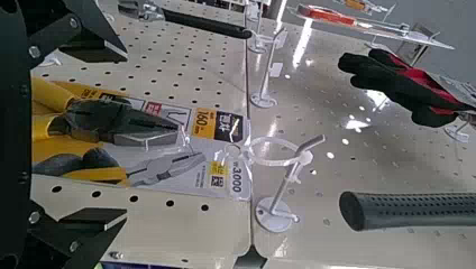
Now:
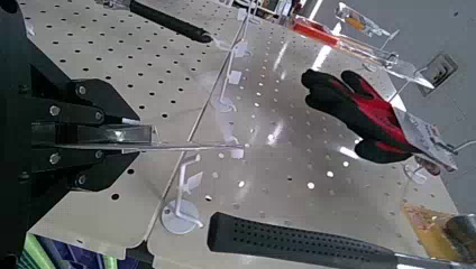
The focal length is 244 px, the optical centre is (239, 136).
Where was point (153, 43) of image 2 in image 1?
[174, 54]
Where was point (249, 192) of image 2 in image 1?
[324, 178]
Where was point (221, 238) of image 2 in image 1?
[368, 214]
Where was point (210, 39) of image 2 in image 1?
[250, 34]
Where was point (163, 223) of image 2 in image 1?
[262, 225]
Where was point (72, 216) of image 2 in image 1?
[172, 235]
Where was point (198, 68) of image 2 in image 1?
[225, 71]
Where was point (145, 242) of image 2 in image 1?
[253, 247]
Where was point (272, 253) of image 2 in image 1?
[418, 221]
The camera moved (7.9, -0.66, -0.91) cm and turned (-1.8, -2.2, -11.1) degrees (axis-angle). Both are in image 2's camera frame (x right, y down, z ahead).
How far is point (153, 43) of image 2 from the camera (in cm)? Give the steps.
In image 1: (174, 54)
Lens distortion: small
Corrected for the turn = (174, 54) rotated by (1.8, 2.2, 11.1) degrees = (201, 36)
Parallax in x = 201 − 153 = 48 px
Pixels from centre = 201 − 239 = -38 px
Depth = (focal length × move right − pixels from centre × move ahead) ÷ parallax = (244 × 7.9 − (-38) × (-0.91)) ÷ 48 = (1927.6 − 34.58) ÷ 48 = 1893.02 ÷ 48 = 39.4 cm
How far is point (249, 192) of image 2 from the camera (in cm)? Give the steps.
In image 1: (324, 178)
Lens distortion: small
Corrected for the turn = (324, 178) rotated by (1.8, 2.2, 11.1) degrees = (325, 187)
Parallax in x = 325 − 249 = 76 px
Pixels from centre = 325 − 239 = 86 px
Depth = (focal length × move right − pixels from centre × move ahead) ÷ parallax = (244 × 7.9 − 86 × (-0.91)) ÷ 76 = (1927.6 − (-78.26)) ÷ 76 = 2005.86 ÷ 76 = 26.4 cm
